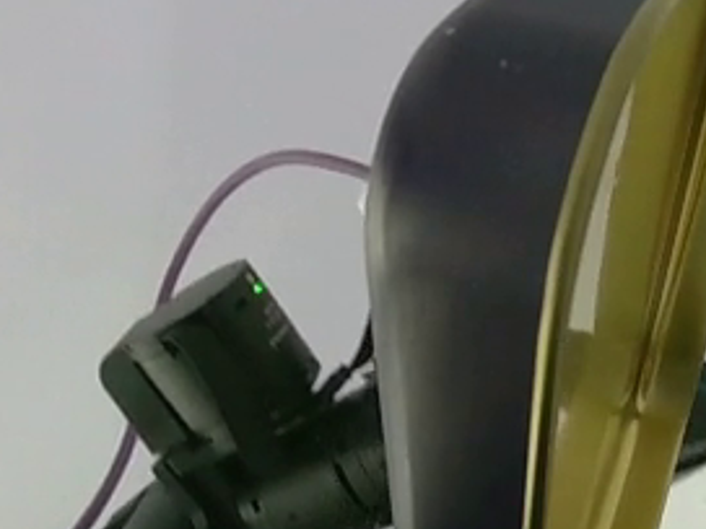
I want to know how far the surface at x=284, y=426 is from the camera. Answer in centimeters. The depth is 38.6 cm.
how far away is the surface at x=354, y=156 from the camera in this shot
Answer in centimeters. The camera is 72.4 cm from the surface at x=354, y=156.
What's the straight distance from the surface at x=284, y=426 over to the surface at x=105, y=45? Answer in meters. approx 0.423 m
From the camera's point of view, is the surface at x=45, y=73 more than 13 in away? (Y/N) Y
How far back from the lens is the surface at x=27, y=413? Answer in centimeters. Its depth is about 81.6 cm.
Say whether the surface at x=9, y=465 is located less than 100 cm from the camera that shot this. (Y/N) Y
